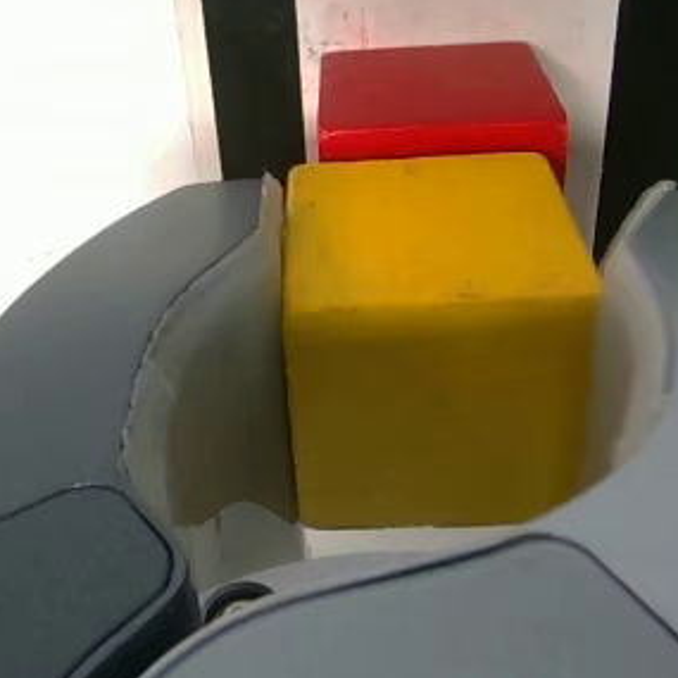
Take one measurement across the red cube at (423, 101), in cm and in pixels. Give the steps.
Real span ≈ 4.2 cm
Edges: (320, 91), (566, 116)
Span in pixels = √((566 - 320)² + (116 - 91)²) = 247 px
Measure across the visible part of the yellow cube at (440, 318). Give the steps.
Real span ≈ 5.4 cm
Edges: (437, 157), (446, 523)
Span in pixels = √((446 - 437)² + (523 - 157)²) = 366 px
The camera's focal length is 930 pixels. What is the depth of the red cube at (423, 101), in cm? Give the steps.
Depth = focal length · real span / span in pixels = 930 · 4.2 / 247 = 15.8 cm
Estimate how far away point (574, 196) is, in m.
0.197
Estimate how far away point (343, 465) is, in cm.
12.4
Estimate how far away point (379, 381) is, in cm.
11.8
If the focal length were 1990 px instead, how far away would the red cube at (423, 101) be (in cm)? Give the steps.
Depth = focal length · real span / span in pixels = 1990 · 4.2 / 247 = 33.8 cm
